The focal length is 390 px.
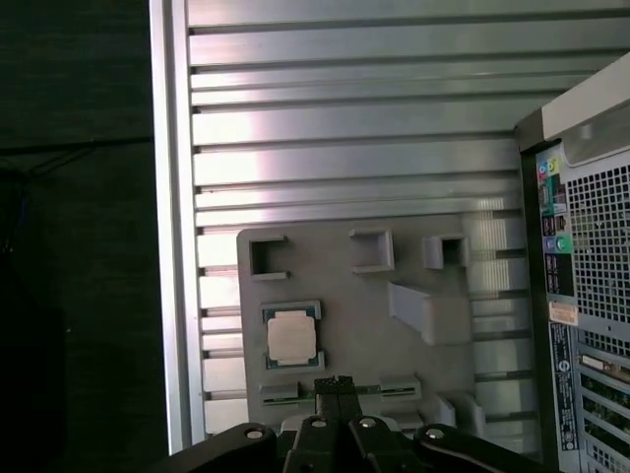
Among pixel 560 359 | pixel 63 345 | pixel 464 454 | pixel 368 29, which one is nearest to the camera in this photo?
pixel 464 454

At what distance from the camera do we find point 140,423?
3.894 ft

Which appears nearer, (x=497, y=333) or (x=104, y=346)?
(x=497, y=333)

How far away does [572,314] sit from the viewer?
33.1 centimetres

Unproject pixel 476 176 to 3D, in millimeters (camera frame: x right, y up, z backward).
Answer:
(163, 63, -386)

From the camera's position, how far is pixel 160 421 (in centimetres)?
118.9

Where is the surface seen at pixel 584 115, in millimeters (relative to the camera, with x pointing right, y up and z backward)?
(199, 92, -284)

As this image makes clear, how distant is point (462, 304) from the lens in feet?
0.771

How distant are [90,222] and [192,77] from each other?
1015 millimetres

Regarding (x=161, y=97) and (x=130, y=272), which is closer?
(x=161, y=97)

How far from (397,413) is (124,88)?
128.1 cm

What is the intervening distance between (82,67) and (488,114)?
1325 millimetres

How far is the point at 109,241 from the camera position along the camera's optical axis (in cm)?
121.0

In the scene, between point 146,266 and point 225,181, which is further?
point 146,266

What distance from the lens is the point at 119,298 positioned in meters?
1.201

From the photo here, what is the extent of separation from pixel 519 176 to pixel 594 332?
6.25 inches

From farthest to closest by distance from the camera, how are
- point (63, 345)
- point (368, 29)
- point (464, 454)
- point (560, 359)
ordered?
point (63, 345)
point (368, 29)
point (560, 359)
point (464, 454)

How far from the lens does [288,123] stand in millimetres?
385

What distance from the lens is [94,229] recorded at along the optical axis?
1213 millimetres

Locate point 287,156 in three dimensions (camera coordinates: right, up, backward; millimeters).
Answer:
(-25, 83, -384)

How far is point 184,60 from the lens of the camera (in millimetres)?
385

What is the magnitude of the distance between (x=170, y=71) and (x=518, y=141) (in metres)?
0.347

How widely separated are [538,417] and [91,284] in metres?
1.228
